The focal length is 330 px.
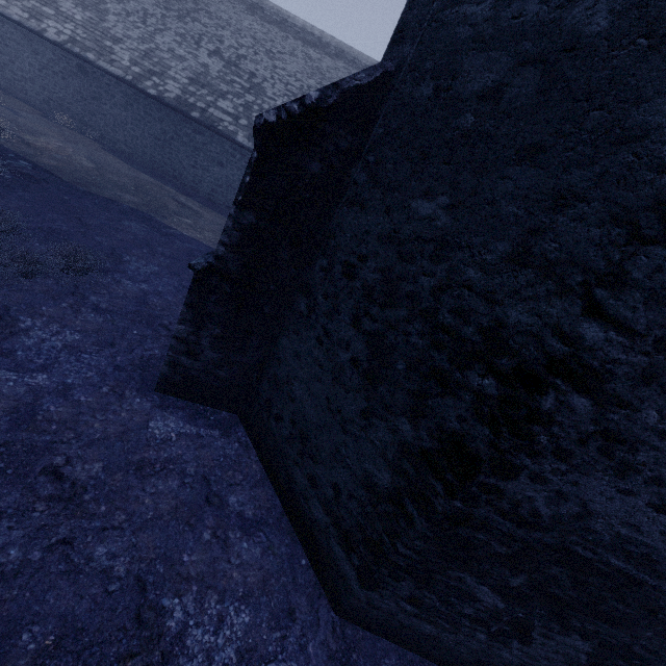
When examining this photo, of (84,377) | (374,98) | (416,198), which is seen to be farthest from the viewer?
(84,377)

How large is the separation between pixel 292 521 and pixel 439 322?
129 inches

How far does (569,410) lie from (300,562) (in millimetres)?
3493

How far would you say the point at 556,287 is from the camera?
2312 millimetres

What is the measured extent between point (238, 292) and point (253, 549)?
3155 mm

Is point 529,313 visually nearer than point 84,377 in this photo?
Yes

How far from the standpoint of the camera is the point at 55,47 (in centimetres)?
1422

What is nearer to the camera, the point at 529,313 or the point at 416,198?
the point at 529,313

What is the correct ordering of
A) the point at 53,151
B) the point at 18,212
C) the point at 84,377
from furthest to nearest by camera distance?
the point at 53,151 → the point at 18,212 → the point at 84,377

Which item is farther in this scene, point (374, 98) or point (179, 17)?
point (179, 17)

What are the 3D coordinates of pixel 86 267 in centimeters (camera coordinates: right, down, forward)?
(-495, -131, 669)

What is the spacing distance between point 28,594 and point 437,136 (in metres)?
5.34

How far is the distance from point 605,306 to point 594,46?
1.73 metres

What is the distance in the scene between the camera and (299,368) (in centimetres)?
436

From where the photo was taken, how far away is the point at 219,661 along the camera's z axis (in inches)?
119

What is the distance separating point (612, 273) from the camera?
82.6 inches

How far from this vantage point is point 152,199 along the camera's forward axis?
477 inches

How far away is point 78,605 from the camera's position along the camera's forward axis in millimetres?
2912

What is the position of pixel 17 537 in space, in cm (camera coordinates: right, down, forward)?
(-293, 190, 309)

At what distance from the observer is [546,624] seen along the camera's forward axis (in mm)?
3172

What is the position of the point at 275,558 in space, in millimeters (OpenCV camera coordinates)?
(-686, 2675, 3953)

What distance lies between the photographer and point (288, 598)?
3672 mm

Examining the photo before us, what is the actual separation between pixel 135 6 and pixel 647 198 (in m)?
22.5
